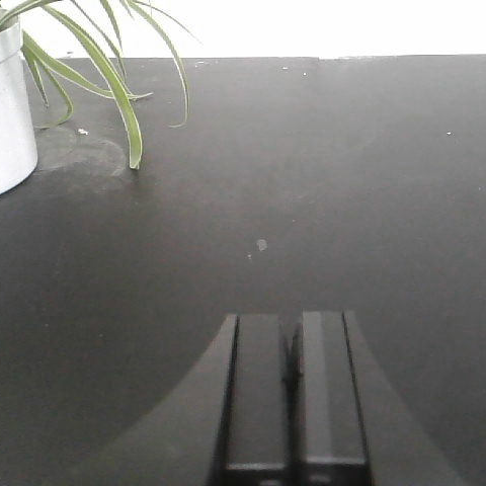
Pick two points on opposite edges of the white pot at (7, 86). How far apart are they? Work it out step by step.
Actual span ≈ 13.7 cm
Edge pixels: (7, 28), (7, 189)
Span in pixels = 189 - 28 = 161 px
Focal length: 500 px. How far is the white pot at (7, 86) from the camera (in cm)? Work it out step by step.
Depth = focal length * actual span / span in pixels = 500 * 13.7 / 161 = 42.5 cm
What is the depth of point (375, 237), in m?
0.39
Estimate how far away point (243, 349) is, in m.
0.10
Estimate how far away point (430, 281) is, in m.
0.34
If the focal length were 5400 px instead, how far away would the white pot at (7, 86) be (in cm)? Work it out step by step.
Depth = focal length * actual span / span in pixels = 5400 * 13.7 / 161 = 459.5 cm
